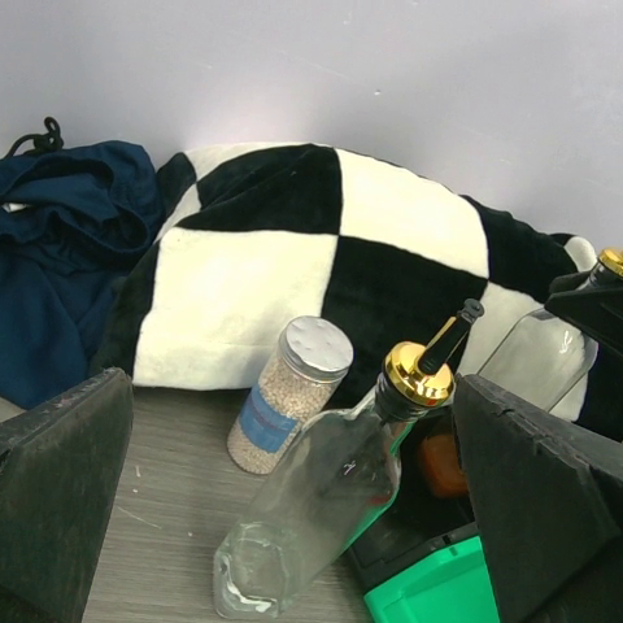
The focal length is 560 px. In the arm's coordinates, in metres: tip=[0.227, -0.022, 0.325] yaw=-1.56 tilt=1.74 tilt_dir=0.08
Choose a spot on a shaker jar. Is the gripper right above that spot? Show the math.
Shaker jar: pixel (303, 375)
Going straight down, the gripper lands: below the image
Offset right in the image ≈ 0.077 m
Offset up in the image ≈ 0.187 m
Image right, in the arm's axes = (cos(yaw), sin(yaw)) = (cos(-1.56), sin(-1.56)) = (0.011, -1.000)
Image up, in the arm's axes = (-sin(yaw), cos(yaw)) = (1.000, 0.011)
Move = offset right · image right + offset up · image up = 0.077 · (0.011, -1.000) + 0.187 · (1.000, 0.011) = (0.188, -0.075) m
Goal = tip + move = (0.227, -0.022) + (0.188, -0.075) = (0.415, -0.097) m
Length of the move = √(0.188² + (-0.075)²) = 0.202 m
Lined up (within 0.02 m)? 0.202 ≥ 0.02, so no
